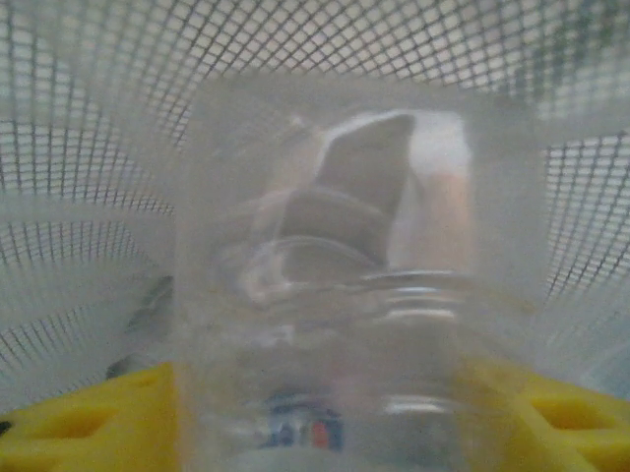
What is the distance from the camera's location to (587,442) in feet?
0.19

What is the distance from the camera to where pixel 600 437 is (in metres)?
0.06

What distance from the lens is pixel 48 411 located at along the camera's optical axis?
6.9 centimetres

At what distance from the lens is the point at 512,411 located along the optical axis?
0.07m

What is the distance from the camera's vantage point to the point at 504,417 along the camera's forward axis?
0.07 m

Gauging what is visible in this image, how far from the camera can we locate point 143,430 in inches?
2.76

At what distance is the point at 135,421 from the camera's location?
6.8 cm

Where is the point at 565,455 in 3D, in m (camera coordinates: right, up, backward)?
(0.036, -0.032, -0.055)

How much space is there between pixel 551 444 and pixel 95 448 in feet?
0.23

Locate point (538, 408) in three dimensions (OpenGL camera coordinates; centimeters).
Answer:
(4.1, -3.1, -7.0)

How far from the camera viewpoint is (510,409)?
69 mm

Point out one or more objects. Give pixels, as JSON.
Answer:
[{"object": "clear plastic bottle", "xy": [353, 296]}]
